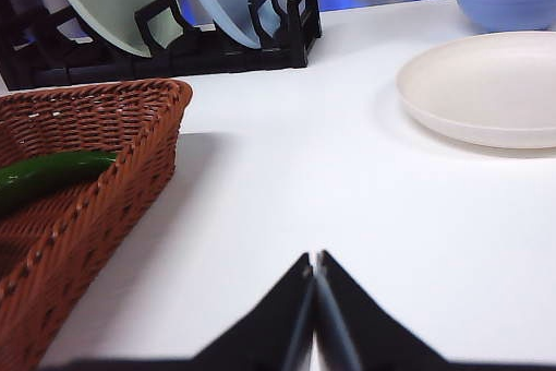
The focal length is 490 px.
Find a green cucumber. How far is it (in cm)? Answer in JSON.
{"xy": [29, 181], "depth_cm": 35.2}
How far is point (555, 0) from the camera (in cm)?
49.4
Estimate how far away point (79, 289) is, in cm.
28.5
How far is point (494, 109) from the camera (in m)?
0.410
